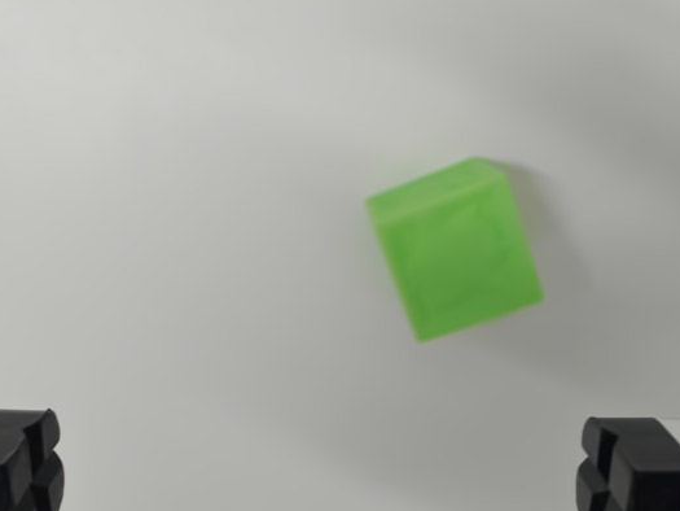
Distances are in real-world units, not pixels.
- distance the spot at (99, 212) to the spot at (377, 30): 15.0 cm
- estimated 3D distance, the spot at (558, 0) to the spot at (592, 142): 6.4 cm
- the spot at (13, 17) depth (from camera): 28.2 cm
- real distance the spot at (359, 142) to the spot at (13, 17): 15.8 cm
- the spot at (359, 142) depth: 30.0 cm
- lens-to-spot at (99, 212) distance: 30.3 cm
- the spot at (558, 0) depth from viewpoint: 28.9 cm
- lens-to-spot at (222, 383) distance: 32.5 cm
